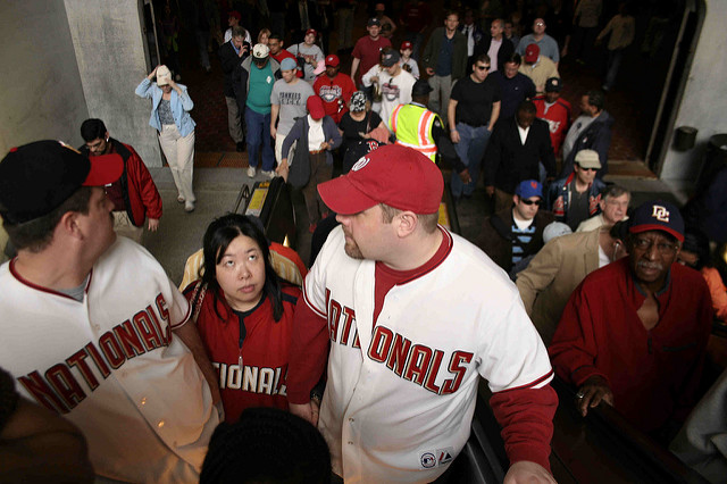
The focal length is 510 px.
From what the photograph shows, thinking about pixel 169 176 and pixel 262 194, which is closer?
pixel 262 194

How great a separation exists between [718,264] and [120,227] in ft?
19.7

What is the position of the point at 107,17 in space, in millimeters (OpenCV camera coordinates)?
(-3952, -3461, 7914)

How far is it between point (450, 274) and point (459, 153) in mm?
6184

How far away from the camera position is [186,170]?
750cm

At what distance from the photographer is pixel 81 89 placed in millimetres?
8320

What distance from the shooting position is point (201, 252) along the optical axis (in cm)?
354

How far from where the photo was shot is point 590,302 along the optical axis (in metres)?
3.10

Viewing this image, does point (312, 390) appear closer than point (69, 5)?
Yes

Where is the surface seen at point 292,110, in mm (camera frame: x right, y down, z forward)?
(-1049, -1938, 7578)

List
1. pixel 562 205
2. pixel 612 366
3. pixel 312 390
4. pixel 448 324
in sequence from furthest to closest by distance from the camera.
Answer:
pixel 562 205, pixel 612 366, pixel 312 390, pixel 448 324

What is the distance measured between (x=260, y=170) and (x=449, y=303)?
24.3ft

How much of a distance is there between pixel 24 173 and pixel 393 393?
162cm

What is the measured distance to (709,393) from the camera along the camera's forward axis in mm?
2299

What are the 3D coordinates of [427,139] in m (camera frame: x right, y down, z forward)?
(0.77, -1.23, 6.16)

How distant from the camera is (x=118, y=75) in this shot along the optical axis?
8.27 m

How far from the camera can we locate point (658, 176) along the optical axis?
8.84m

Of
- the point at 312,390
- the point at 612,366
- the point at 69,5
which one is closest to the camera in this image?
the point at 312,390

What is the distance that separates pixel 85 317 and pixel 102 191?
500 mm

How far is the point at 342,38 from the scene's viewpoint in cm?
1458

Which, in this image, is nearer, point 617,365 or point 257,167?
point 617,365

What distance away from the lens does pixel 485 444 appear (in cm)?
236

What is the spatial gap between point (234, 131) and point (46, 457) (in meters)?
8.93
